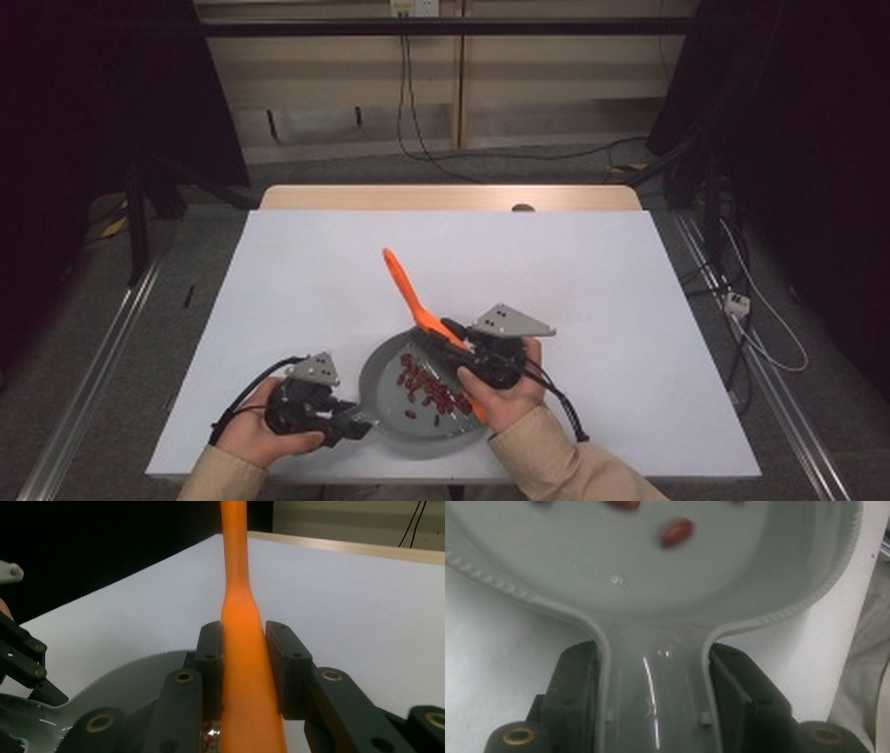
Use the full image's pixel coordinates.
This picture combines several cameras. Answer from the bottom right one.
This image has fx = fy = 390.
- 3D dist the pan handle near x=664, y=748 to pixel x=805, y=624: 10.5 cm
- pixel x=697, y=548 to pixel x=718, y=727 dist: 8.8 cm
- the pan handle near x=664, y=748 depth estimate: 7.8 cm
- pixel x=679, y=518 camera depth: 16.0 cm
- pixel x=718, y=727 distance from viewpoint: 8.2 cm
